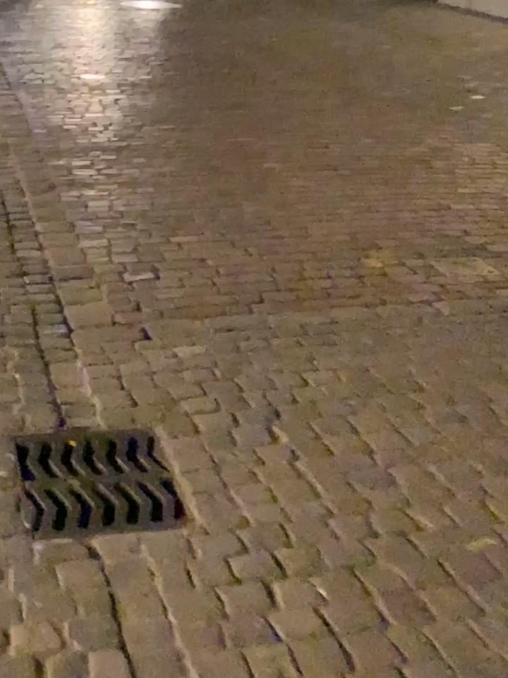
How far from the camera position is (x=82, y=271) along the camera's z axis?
4087mm

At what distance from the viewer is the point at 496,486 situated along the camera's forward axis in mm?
2709

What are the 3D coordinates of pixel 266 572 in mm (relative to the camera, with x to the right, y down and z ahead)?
(24, 477, 2336)

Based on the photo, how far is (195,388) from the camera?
3.19m

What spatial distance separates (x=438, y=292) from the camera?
401cm

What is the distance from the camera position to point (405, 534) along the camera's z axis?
8.17 feet

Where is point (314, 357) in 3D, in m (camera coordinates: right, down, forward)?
(0.18, 0.05, 3.43)

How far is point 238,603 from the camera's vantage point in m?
2.22

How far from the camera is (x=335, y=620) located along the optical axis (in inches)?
86.0

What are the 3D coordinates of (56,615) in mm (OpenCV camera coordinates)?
(-376, 527, 2144)

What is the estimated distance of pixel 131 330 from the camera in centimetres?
359

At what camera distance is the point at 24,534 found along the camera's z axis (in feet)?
7.94
